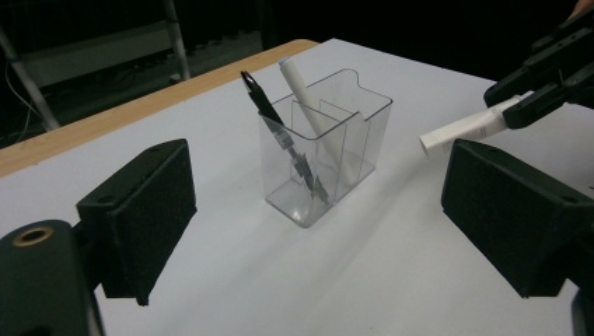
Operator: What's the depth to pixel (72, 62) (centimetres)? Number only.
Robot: 144.6
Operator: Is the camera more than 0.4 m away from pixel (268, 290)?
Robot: No.
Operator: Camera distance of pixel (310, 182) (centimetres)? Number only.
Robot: 24.8
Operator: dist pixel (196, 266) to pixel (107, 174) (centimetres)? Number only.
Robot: 17.2
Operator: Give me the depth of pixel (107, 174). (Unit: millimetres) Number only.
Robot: 339
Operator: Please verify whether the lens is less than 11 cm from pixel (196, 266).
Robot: No.
